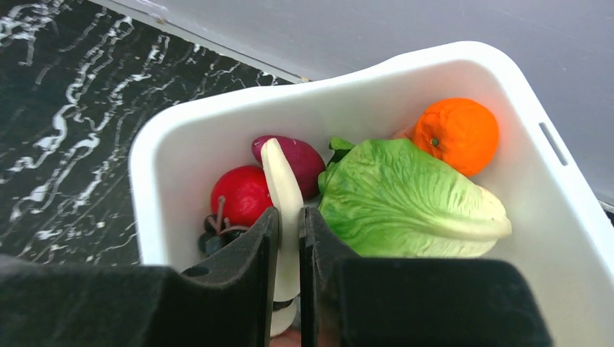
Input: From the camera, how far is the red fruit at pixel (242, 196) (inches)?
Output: 11.1 in
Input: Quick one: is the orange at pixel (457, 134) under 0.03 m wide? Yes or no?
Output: no
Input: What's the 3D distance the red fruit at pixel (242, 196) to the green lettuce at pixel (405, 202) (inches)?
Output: 5.5 in
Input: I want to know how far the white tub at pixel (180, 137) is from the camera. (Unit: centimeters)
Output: 23.3 cm
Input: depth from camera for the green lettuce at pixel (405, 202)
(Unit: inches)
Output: 10.0 in
